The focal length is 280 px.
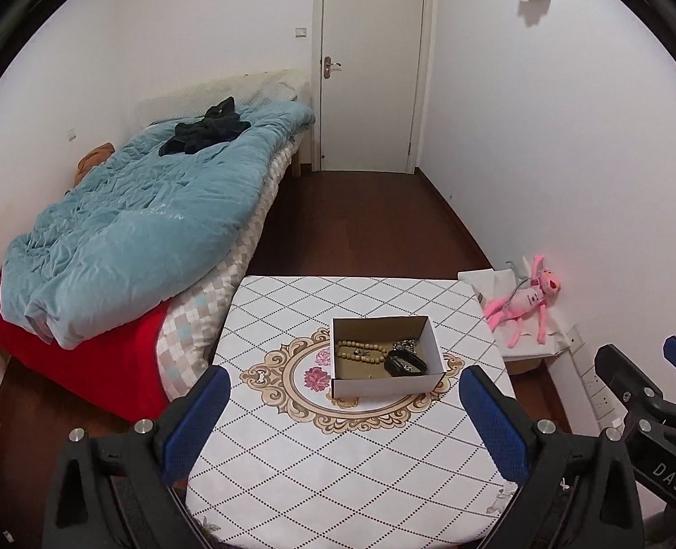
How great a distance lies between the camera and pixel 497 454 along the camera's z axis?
68 mm

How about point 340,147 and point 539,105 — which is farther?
point 340,147

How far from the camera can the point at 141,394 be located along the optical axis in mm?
437

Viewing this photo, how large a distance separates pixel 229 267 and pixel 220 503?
1.754ft

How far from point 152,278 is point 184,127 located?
4.338 feet

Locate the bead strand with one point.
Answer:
(359,350)

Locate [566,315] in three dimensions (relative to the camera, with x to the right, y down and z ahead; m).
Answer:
(0.810, 0.135, 0.733)

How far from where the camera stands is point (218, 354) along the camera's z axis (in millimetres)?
478

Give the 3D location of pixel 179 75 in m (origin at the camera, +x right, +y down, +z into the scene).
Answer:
(-1.314, -1.668, 1.579)

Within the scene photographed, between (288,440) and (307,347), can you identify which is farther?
(307,347)

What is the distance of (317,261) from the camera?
4.587 feet

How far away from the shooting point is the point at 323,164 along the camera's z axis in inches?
91.28

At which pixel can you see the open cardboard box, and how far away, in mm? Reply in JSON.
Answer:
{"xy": [382, 387], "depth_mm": 403}

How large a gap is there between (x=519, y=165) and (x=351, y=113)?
1499 mm

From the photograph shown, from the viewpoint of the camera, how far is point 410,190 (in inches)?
83.61

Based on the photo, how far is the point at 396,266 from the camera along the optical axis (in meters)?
1.39

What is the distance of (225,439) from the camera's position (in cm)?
35.5

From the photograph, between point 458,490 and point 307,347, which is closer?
point 458,490

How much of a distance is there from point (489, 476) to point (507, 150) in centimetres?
129.0
